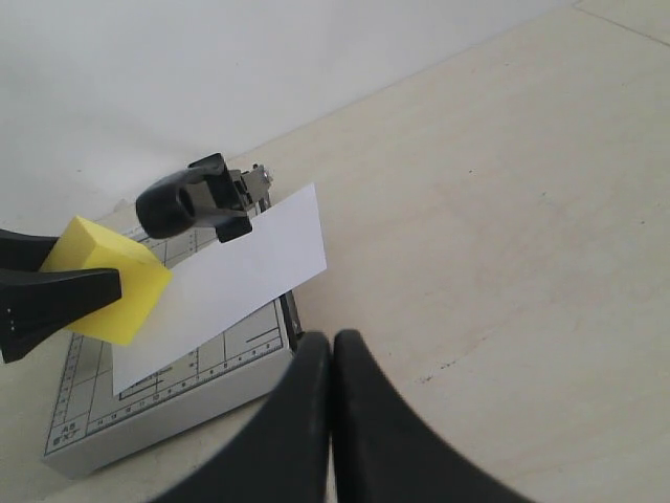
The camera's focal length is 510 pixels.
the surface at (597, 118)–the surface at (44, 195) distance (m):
0.590
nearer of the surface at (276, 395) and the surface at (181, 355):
surface at (276, 395)
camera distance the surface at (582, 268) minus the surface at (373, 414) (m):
0.250
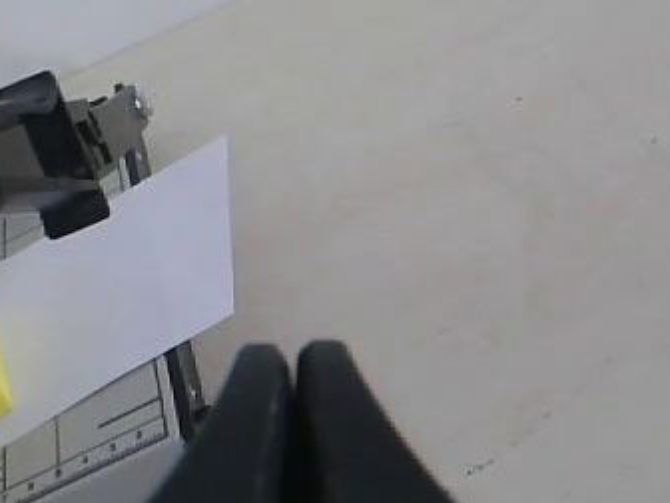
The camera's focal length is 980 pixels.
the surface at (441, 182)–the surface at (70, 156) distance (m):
0.195
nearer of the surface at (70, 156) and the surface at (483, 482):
surface at (70, 156)
